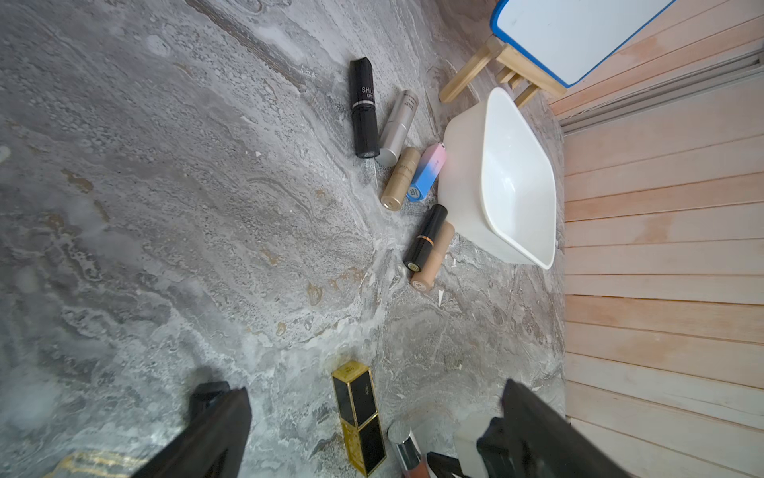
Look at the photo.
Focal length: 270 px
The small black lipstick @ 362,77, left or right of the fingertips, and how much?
1.1 cm left
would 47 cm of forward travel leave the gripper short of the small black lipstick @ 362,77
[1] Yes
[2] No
2
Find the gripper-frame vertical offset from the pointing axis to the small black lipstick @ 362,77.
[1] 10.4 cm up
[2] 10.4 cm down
1
